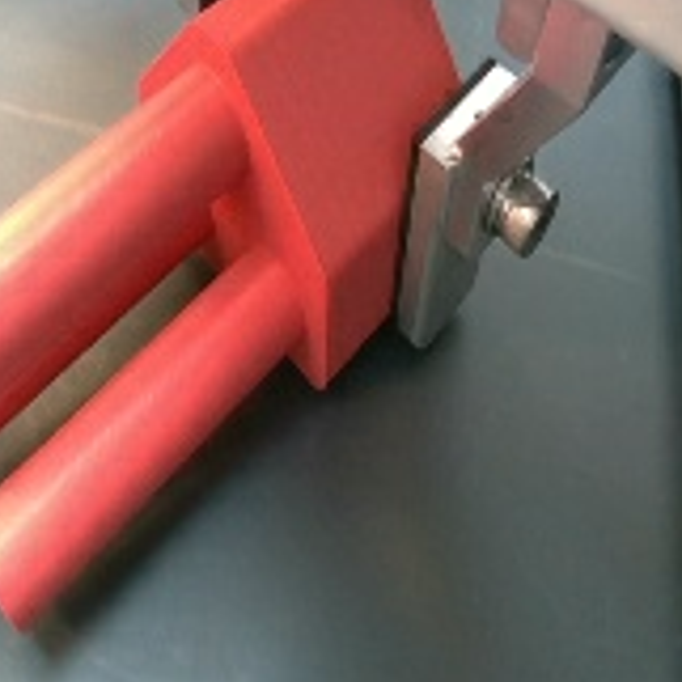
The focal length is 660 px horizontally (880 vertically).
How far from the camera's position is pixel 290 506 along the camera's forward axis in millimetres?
122

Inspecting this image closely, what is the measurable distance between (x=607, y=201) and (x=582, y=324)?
0.03m

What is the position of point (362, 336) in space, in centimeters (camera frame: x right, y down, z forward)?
(0.4, -0.1, 13.4)

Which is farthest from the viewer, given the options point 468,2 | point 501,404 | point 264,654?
point 468,2

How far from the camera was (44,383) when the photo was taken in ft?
0.40

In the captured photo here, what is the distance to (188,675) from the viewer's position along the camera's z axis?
0.350 feet

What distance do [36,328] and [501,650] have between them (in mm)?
86

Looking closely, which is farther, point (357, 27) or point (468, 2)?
point (468, 2)

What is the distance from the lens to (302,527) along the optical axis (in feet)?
0.39

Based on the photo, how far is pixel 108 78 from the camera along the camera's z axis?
0.18m

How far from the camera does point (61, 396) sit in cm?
13.0

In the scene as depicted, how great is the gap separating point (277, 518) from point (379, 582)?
0.79 inches

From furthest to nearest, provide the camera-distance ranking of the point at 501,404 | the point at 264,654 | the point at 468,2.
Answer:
the point at 468,2
the point at 501,404
the point at 264,654

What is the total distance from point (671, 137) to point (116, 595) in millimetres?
159

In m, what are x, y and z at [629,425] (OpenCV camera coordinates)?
(0.057, 0.013, 0.135)

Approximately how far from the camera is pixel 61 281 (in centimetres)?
10.3

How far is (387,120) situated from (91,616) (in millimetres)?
84

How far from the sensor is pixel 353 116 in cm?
11.8

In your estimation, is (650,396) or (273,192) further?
(650,396)

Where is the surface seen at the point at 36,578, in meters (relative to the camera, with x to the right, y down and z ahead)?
(-0.050, 0.029, 0.104)

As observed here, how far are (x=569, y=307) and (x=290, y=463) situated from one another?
68mm

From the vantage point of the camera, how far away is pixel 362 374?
0.448 ft

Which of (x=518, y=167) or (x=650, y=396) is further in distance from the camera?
(x=650, y=396)
